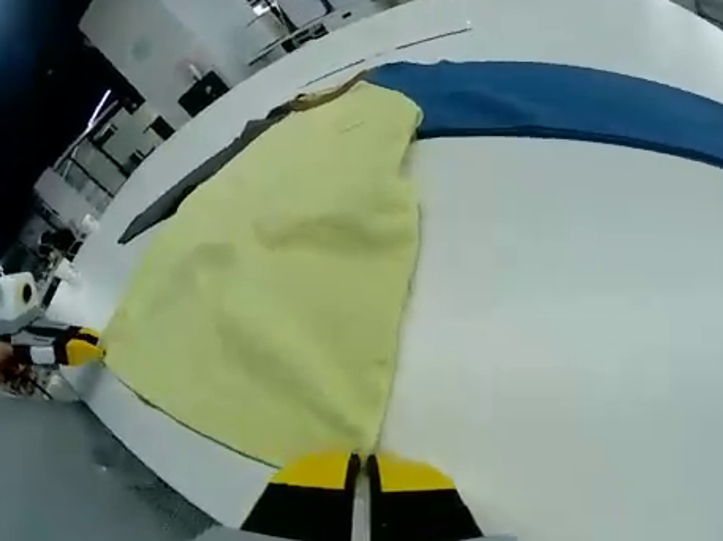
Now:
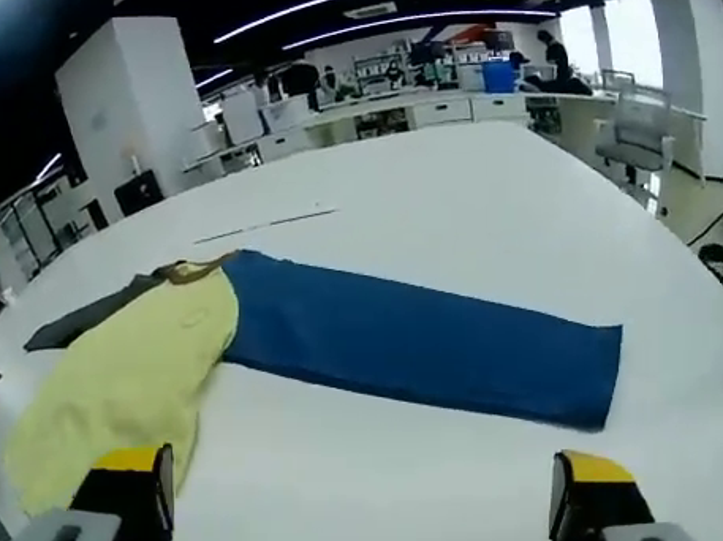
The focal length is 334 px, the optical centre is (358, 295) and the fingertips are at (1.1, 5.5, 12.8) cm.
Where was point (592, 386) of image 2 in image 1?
out of view
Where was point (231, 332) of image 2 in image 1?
[419, 114]
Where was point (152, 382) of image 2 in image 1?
[324, 181]
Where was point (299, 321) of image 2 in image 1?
[502, 95]
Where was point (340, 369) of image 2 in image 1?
[578, 121]
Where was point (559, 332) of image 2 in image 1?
out of view
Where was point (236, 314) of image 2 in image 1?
[412, 102]
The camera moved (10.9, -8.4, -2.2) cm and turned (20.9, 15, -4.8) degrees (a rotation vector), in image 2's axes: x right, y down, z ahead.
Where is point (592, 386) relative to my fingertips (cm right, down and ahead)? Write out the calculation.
In image 1: out of view, so can't triangulate
Depth by eye ~ 16.6 cm
Right of the camera ~ 14.7 cm
Down from the camera ~ 5.7 cm
From the fingertips = (right, down, depth) - fingertips = (14.7, 5.7, 16.6) - (1.1, 5.5, 12.8) = (13.6, 0.2, 3.8) cm
Between the fingers? no
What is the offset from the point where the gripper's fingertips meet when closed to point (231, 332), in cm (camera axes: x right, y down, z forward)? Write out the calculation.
In image 1: (419, 114)
Lens distortion: too large to triangulate
Depth by eye ~ 29.7 cm
Right of the camera ~ -11.9 cm
Down from the camera ~ 3.5 cm
From the fingertips = (right, down, depth) - fingertips = (-11.9, 3.5, 29.7) - (1.1, 5.5, 12.8) = (-13.0, -2.0, 16.9) cm
Between the fingers? no
